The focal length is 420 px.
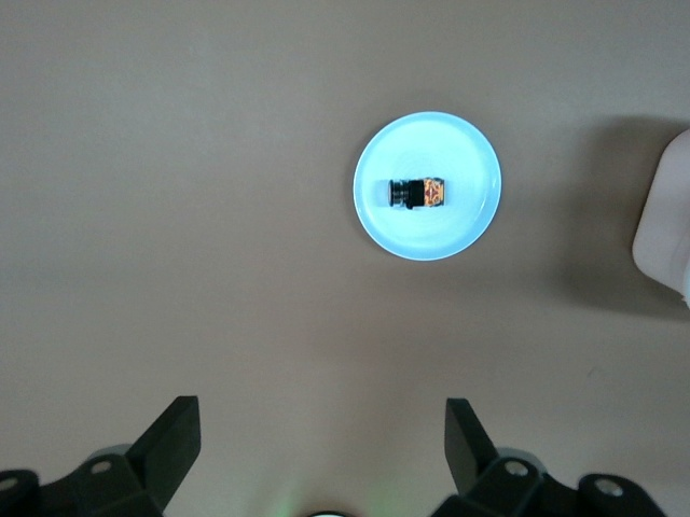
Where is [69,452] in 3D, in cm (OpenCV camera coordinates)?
(-44.5, 30.3, 66.1)

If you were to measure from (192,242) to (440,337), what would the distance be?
0.371 m

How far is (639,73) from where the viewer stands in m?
0.505

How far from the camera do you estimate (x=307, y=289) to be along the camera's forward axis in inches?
22.99

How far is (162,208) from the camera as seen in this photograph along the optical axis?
56.0 centimetres

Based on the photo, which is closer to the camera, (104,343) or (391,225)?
(391,225)

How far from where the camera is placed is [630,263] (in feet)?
1.852

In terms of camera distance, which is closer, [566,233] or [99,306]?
[566,233]

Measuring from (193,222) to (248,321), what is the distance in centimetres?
15.8

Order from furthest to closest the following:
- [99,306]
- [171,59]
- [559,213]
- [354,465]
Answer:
[354,465]
[99,306]
[559,213]
[171,59]

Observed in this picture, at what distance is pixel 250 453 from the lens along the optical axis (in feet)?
2.147

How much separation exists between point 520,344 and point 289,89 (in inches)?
18.43

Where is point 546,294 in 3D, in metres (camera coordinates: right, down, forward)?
(0.275, 0.044, 0.579)

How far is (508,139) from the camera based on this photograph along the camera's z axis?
0.528 meters

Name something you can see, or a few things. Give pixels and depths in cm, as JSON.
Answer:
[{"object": "container", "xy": [665, 220], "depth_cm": 48.6}, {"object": "orange switch", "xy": [418, 193], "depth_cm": 51.5}, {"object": "brown table", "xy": [162, 215], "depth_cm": 56.2}, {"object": "light blue plate", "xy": [377, 220], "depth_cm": 55.0}]

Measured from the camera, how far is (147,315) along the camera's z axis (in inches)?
23.58

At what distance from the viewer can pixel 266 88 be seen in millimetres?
519

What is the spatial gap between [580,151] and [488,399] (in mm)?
368
